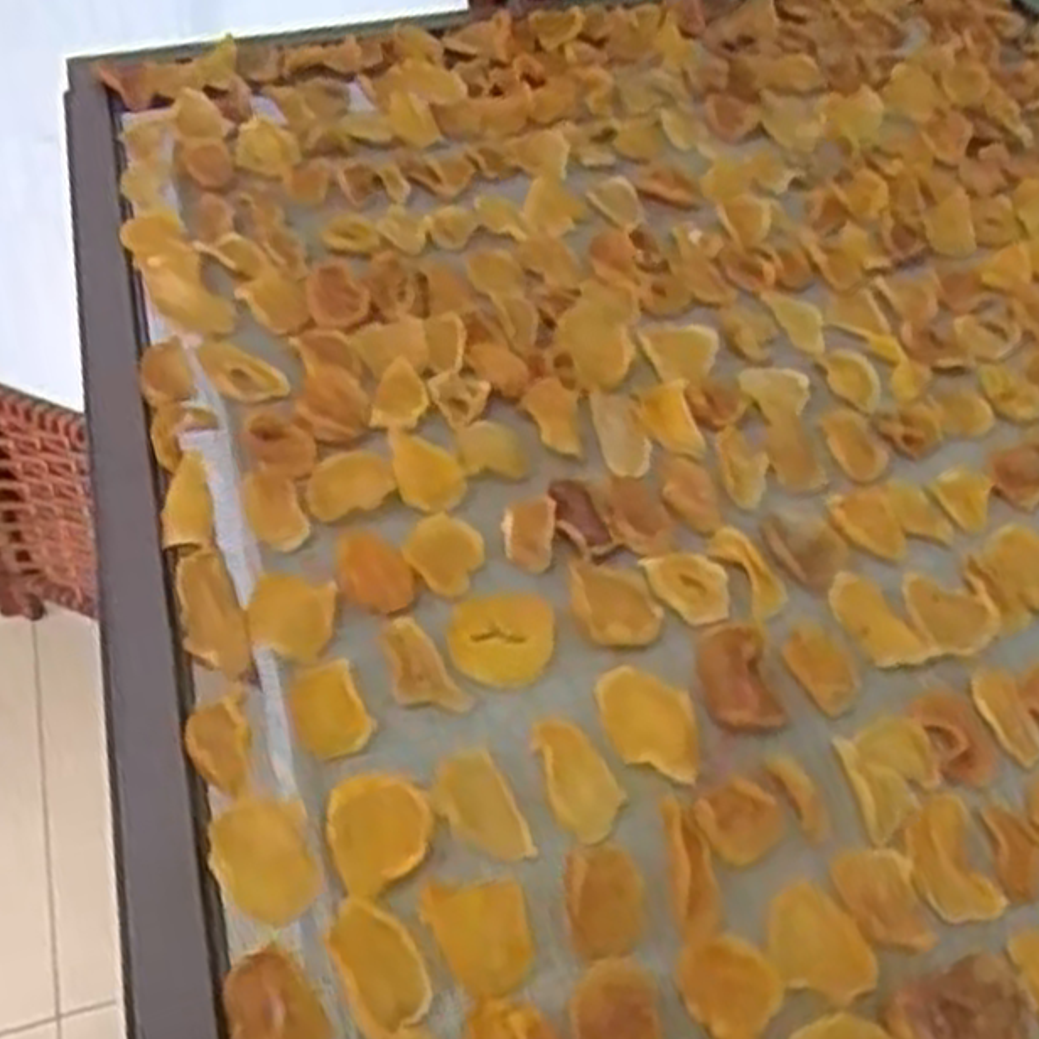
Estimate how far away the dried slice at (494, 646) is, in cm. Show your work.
Endpoints: (446, 638), (555, 638)
Actual size ≈ 3.1 cm
Size in pixels = 555 - 446 = 109 px
Focal length ≈ 1340 px
Distance from the camera = focal length * actual size / size in pixels = 1340 * 3.1 / 109 = 38.1 cm
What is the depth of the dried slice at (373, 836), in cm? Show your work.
Endpoints: (375, 774), (375, 898)
Actual size ≈ 3.1 cm
Size in pixels = 898 - 774 = 124 px
Distance from the camera = focal length * actual size / size in pixels = 1340 * 3.1 / 124 = 33.5 cm
